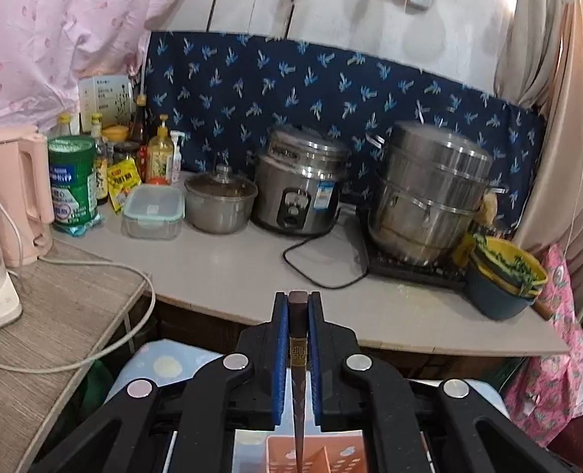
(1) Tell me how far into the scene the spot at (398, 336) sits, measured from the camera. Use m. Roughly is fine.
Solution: 0.57 m
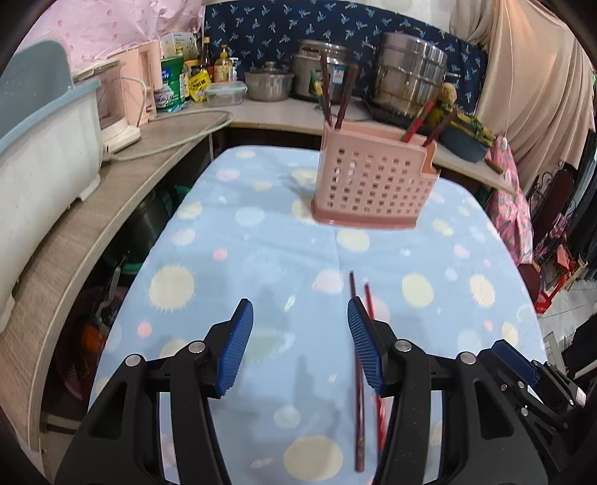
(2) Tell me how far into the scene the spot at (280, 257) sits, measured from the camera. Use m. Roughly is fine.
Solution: 0.29 m
